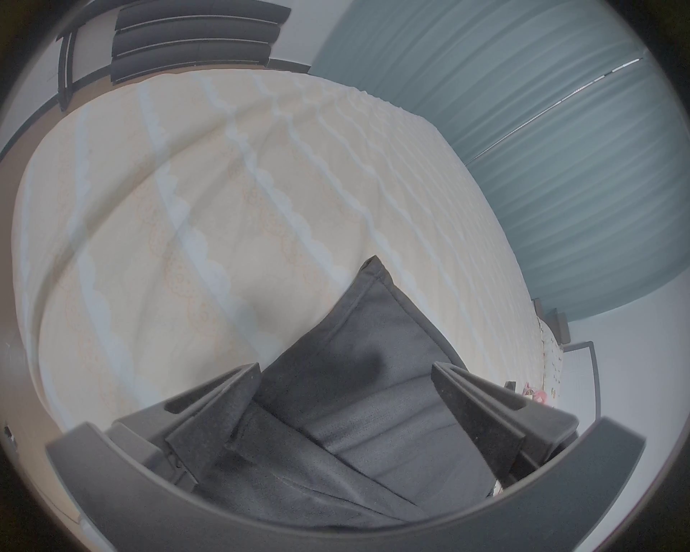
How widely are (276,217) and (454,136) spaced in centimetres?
152.5

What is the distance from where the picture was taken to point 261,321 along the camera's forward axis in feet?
0.371

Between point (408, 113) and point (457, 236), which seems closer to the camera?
point (457, 236)

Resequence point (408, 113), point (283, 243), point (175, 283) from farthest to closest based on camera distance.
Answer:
point (408, 113)
point (283, 243)
point (175, 283)

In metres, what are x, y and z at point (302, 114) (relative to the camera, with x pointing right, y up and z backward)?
(-0.059, 0.226, -0.208)

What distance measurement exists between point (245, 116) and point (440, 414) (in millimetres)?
397

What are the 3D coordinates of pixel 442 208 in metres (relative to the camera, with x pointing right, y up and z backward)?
(0.206, 0.140, -0.349)

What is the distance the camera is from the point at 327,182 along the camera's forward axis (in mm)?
189

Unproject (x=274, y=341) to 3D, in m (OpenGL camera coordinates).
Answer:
(-0.045, -0.043, -0.113)

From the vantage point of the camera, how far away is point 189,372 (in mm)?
80

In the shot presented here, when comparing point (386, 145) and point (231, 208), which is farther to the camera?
point (386, 145)

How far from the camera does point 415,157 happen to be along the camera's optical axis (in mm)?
384

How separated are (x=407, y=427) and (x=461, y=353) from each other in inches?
5.68

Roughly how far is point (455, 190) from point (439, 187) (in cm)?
13.6

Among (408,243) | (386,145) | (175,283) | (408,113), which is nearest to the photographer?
(175,283)

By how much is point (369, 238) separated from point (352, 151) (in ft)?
0.492

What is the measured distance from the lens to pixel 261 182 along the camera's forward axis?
0.145 metres

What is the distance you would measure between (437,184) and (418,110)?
4.080 feet

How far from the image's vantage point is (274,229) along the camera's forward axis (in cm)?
13.9

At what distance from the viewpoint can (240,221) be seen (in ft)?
0.412

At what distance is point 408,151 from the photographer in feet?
1.231

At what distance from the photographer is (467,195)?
0.558 meters

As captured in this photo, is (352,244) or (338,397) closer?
(338,397)
